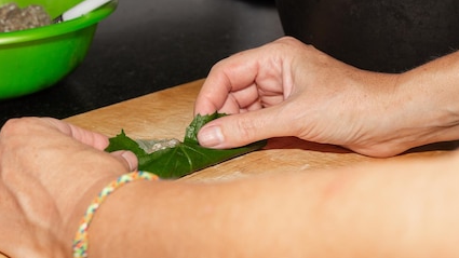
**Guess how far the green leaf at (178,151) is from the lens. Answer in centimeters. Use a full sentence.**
The green leaf at (178,151) has a depth from the camera of 92.6 cm.

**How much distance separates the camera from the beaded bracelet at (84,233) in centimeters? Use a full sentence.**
The camera depth at the beaded bracelet at (84,233) is 75.3 cm.

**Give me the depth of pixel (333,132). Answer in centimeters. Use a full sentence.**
Relative to the camera, pixel (333,132) sits at a depth of 94.0 cm.

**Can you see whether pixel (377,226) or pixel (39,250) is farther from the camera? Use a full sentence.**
Between pixel (377,226) and pixel (39,250), the greater distance from the camera belongs to pixel (39,250).

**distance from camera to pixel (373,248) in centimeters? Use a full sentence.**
Judging by eye, pixel (373,248) is 64.6 cm from the camera.

